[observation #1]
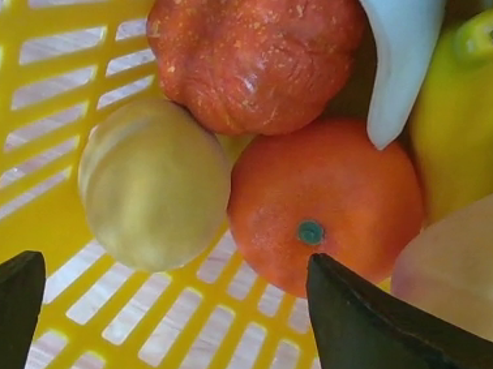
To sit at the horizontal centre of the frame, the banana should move left.
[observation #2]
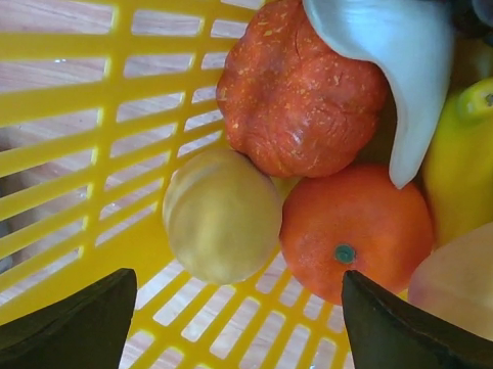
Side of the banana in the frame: right.
